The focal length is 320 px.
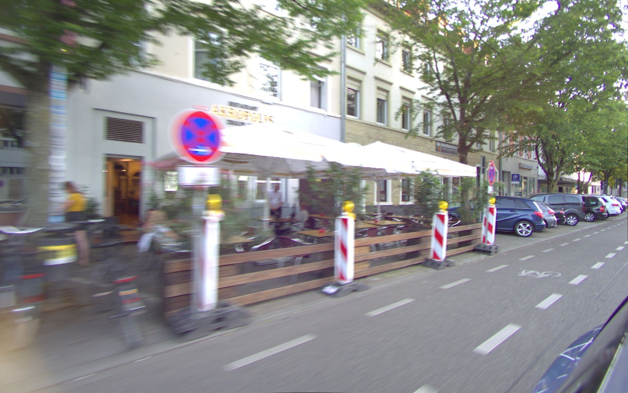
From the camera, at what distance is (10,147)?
36.8 feet

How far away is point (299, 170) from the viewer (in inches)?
387

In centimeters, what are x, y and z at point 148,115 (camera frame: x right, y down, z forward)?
(-463, -214, 935)

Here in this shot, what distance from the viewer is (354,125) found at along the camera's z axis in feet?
49.4

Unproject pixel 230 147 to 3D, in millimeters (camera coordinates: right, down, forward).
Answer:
(-1157, -627, 4705)

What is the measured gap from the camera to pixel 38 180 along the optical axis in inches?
169

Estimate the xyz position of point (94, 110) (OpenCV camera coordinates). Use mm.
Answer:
(-5656, -2078, 8519)

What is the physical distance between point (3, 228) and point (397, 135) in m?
16.1

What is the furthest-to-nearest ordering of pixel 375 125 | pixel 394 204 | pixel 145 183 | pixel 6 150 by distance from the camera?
pixel 394 204 → pixel 375 125 → pixel 6 150 → pixel 145 183

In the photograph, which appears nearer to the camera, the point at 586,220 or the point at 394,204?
the point at 394,204

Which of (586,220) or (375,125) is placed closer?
(375,125)

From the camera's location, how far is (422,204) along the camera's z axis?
7.88m

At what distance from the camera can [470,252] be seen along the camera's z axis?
344 inches

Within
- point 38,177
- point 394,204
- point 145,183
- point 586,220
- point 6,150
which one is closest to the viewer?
point 145,183

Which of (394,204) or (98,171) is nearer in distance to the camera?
(98,171)

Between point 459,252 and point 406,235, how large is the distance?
2902mm

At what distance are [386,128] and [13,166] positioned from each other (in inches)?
604

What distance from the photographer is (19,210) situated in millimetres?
7497

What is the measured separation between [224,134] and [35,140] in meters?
2.41

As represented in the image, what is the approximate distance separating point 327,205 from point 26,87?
4544 mm

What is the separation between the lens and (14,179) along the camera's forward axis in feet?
36.6

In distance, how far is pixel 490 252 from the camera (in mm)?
8769

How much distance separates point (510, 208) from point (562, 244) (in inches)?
108
